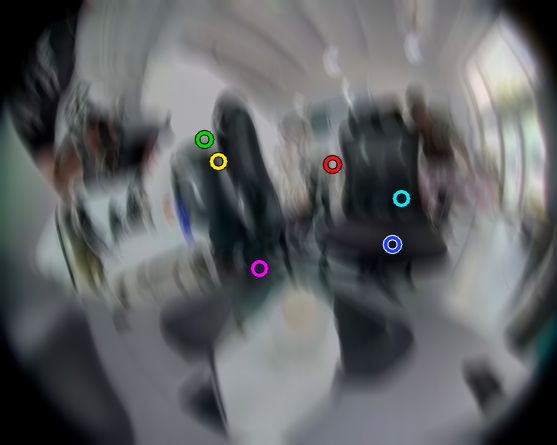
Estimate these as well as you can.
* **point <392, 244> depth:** 35.3 cm
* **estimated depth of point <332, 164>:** 518.5 cm
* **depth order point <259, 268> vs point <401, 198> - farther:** point <259, 268>
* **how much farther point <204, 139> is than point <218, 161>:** 95.2 cm
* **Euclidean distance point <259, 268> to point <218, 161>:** 93.7 cm
